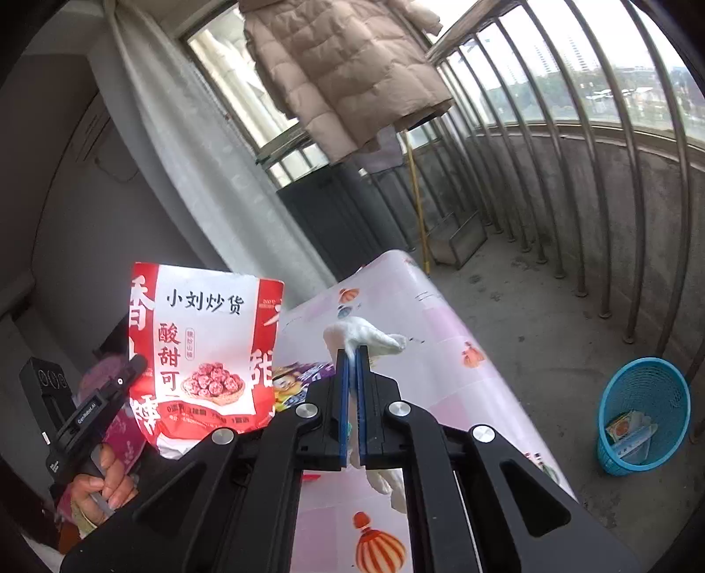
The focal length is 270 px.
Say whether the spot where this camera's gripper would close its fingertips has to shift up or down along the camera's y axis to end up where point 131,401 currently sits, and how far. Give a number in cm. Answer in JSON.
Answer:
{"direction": "down", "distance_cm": 7.5}

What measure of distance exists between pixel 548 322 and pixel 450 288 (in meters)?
0.572

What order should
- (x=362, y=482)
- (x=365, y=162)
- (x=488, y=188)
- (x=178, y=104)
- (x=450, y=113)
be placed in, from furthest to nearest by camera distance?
(x=365, y=162) → (x=488, y=188) → (x=450, y=113) → (x=178, y=104) → (x=362, y=482)

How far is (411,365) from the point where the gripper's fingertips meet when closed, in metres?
0.302

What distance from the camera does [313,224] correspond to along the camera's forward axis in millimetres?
1180

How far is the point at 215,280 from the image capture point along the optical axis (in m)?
0.251

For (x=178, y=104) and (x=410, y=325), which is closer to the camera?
(x=410, y=325)

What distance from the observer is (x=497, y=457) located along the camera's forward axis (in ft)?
0.163

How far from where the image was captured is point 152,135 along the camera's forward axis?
0.724 meters

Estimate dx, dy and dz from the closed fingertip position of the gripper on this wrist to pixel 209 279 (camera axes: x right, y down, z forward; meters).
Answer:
(-0.143, -0.048, 0.119)

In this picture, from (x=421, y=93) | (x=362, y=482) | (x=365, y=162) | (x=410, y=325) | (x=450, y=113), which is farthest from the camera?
(x=365, y=162)

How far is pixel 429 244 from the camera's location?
1488mm

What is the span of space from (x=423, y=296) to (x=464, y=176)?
4.354 feet

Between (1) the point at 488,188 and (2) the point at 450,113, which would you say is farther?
(1) the point at 488,188

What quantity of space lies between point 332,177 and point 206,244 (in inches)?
25.29

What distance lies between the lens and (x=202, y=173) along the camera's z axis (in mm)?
913

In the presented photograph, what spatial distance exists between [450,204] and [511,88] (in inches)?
46.26

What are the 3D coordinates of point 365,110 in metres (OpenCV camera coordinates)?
(0.051, -0.583, 0.736)

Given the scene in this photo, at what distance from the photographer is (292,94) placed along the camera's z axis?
29.82 inches

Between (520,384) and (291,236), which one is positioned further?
(291,236)

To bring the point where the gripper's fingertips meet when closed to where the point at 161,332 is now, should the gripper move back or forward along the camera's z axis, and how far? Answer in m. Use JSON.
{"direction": "forward", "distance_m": 0.092}

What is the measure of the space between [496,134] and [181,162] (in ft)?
4.198

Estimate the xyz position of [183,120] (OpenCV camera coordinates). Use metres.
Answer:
(-0.685, -0.703, 0.793)

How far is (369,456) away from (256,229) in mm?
1106

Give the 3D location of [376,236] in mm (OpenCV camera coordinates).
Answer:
(126, -247, 1212)

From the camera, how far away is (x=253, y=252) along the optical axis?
3.554 feet

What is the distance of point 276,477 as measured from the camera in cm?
4.9
